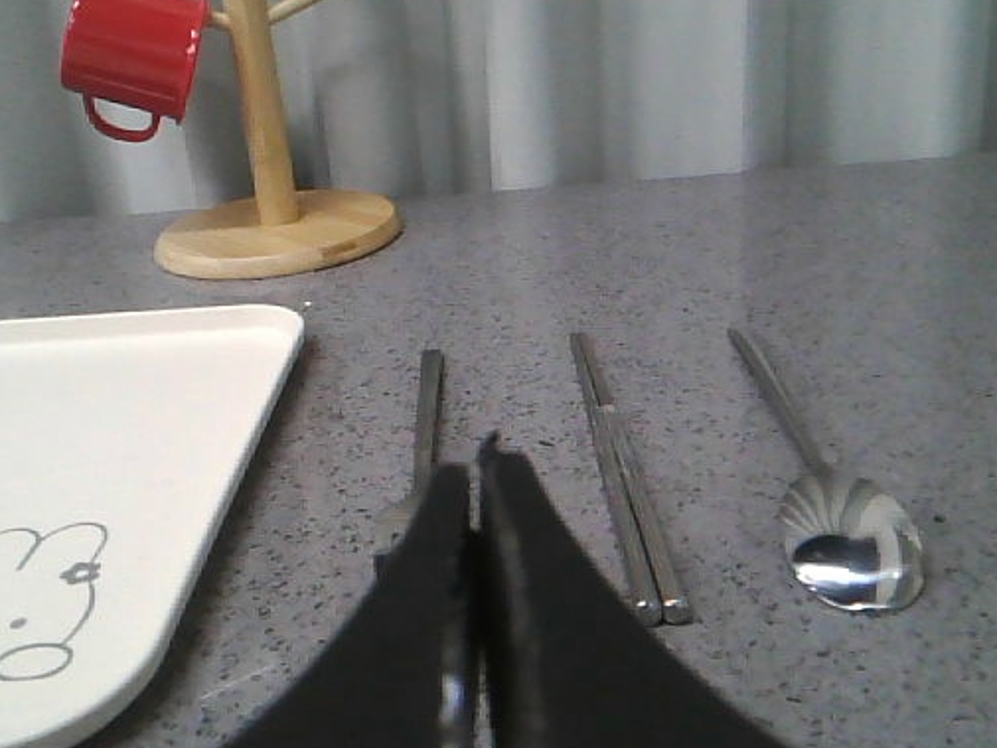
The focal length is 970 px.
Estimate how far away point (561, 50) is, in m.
0.649
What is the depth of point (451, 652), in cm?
7.7
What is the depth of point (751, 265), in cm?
50.0
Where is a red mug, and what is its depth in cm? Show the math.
Location: (135, 36)
Endpoints: (63, 48), (192, 75)
Apparent size = sqrt((192 - 63)^2 + (75 - 48)^2) = 132 px
Physical size ≈ 6.8 cm
Depth = focal length * physical size / apparent size = 970 * 6.8 / 132 = 50.0 cm
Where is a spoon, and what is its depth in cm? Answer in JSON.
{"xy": [853, 543], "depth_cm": 27.6}
